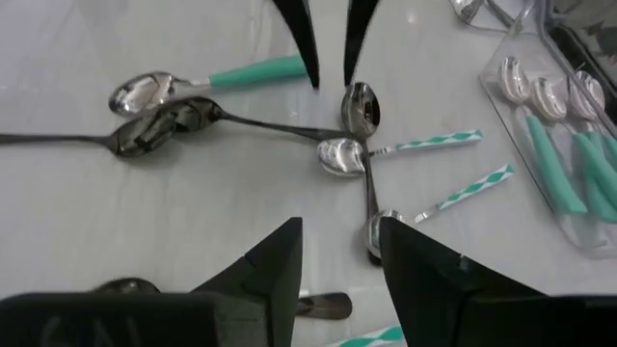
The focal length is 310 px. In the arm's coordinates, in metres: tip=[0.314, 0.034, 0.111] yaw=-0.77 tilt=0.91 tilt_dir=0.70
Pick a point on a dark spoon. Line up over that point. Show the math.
Dark spoon: at (170, 121)
Where the gripper would land: (303, 294)
Error right in the image: about -0.110 m
Error up in the image: about 0.121 m
Image right, in the arm's axes = (cos(yaw), sin(yaw)) = (cos(-0.77), sin(-0.77)) = (0.718, -0.696)
Image up, in the arm's axes = (-sin(yaw), cos(yaw)) = (0.696, 0.718)
Move = error right * image right + error up * image up = -0.110 * (0.718, -0.696) + 0.121 * (0.696, 0.718) = (0.005, 0.163) m
New position = tip + move = (0.314, 0.034) + (0.005, 0.163) = (0.319, 0.197) m
Length of the move = sqrt(0.005^2 + 0.163^2) = 0.163 m
Lined up before moving (within 0.02 m)? 0.163 >= 0.02, so no
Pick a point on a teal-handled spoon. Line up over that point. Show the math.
Teal-handled spoon: at (193, 86)
Where the gripper would land: (303, 294)
Error right in the image: about -0.106 m
Error up in the image: about 0.174 m
Image right, in the arm's axes = (cos(yaw), sin(yaw)) = (cos(-0.77), sin(-0.77)) = (0.718, -0.696)
Image up, in the arm's axes = (-sin(yaw), cos(yaw)) = (0.696, 0.718)
Move = error right * image right + error up * image up = -0.106 * (0.718, -0.696) + 0.174 * (0.696, 0.718) = (0.045, 0.199) m
New position = tip + move = (0.314, 0.034) + (0.045, 0.199) = (0.359, 0.233) m
Length of the move = sqrt(0.045^2 + 0.199^2) = 0.204 m
Lined up before moving (within 0.02 m)? 0.204 >= 0.02, so no
